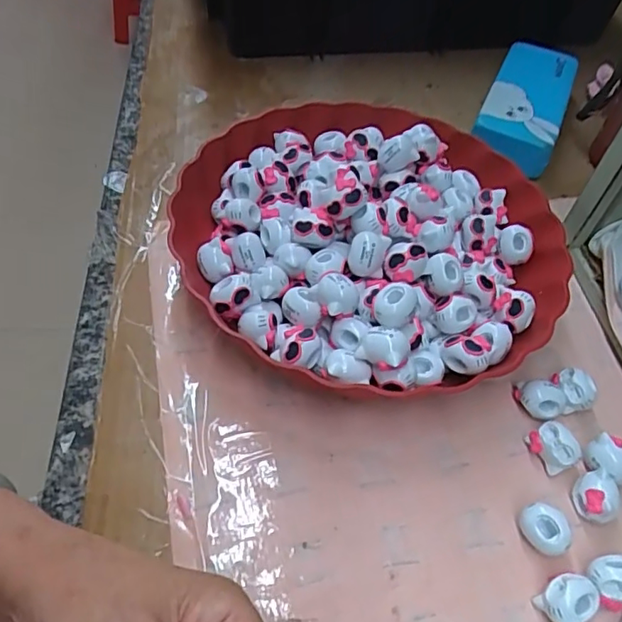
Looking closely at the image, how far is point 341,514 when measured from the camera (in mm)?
291

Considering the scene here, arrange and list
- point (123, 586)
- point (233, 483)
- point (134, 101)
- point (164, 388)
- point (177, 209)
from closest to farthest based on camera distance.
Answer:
point (123, 586), point (233, 483), point (164, 388), point (177, 209), point (134, 101)

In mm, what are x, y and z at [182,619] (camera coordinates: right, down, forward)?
(-47, 113, 209)

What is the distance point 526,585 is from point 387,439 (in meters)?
0.098

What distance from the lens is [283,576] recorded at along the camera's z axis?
0.877ft

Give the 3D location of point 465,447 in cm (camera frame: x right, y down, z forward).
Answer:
(8.8, 7.8, 32.2)

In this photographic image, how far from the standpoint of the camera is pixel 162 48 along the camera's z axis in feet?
1.806

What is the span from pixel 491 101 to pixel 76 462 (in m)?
0.441

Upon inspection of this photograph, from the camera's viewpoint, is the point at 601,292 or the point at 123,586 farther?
the point at 601,292

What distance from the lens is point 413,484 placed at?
1.003ft

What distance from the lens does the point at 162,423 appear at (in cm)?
31.1

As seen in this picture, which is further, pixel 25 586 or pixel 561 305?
pixel 561 305

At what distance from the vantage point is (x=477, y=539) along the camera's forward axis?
290mm

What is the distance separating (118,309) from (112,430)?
0.086 metres

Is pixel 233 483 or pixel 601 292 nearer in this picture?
pixel 233 483

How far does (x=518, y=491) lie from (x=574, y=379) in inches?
3.02

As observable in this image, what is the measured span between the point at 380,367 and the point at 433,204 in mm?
127

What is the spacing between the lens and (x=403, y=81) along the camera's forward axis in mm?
579

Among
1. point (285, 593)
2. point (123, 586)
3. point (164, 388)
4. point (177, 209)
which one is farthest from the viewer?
point (177, 209)

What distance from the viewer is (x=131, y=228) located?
0.402 meters

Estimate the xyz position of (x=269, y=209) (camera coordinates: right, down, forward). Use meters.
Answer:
(-0.028, -0.068, 0.379)

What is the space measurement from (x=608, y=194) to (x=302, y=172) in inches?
8.29

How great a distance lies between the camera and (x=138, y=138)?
1.583ft
